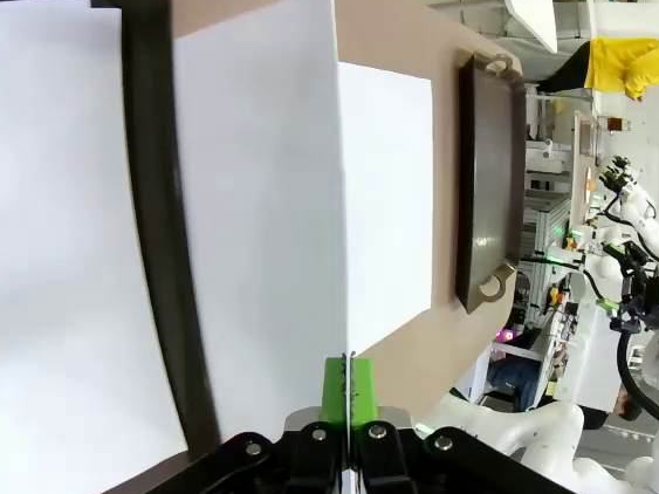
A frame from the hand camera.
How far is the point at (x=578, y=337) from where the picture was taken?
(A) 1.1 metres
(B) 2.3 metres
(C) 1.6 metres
B
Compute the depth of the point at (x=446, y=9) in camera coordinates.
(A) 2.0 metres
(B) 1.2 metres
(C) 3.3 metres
B
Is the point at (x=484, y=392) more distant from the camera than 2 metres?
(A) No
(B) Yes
B
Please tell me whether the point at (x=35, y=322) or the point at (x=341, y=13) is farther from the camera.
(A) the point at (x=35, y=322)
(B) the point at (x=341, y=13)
B
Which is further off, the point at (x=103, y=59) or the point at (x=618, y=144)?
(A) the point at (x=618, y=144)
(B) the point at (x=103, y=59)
A
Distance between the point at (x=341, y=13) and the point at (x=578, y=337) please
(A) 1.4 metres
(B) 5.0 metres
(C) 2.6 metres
C
